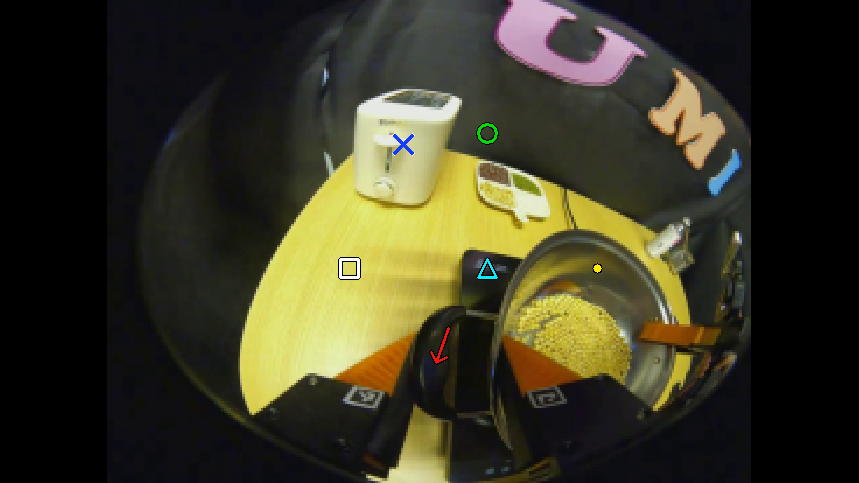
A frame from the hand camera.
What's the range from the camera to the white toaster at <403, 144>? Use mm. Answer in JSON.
{"answer_mm": 226}
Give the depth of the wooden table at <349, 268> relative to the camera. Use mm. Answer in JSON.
{"answer_mm": 228}
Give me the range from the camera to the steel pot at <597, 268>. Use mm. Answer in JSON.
{"answer_mm": 181}
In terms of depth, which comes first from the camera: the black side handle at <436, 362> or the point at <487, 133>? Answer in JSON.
{"answer": "black side handle at <436, 362>"}
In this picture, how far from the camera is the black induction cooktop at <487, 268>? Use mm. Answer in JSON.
{"answer_mm": 212}
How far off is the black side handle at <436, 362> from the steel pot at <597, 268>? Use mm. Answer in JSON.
{"answer_mm": 204}
